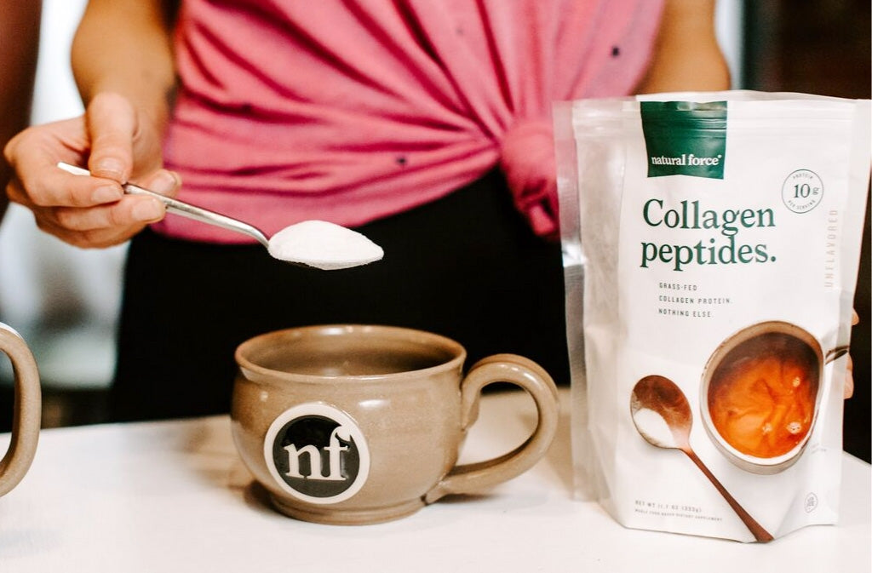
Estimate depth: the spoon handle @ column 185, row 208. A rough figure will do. 58 centimeters
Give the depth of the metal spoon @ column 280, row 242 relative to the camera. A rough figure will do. 59 centimeters
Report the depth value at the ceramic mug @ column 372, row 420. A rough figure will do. 55 centimeters
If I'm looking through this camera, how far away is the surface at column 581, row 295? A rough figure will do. 60 centimeters
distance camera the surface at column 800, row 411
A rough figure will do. 55 centimeters
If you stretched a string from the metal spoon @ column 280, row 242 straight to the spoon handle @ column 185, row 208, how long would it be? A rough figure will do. 5 centimeters
